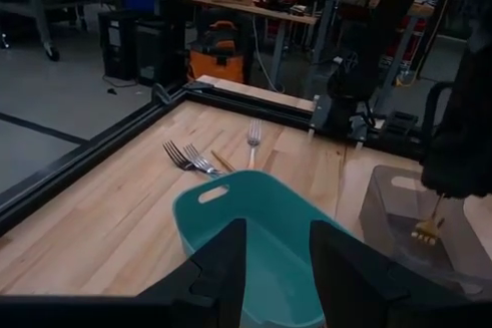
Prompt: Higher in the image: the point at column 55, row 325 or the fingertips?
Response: the fingertips

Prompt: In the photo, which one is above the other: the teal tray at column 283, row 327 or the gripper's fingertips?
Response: the gripper's fingertips

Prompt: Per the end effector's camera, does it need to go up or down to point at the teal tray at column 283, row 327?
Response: down

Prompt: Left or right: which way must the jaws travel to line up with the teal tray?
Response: right

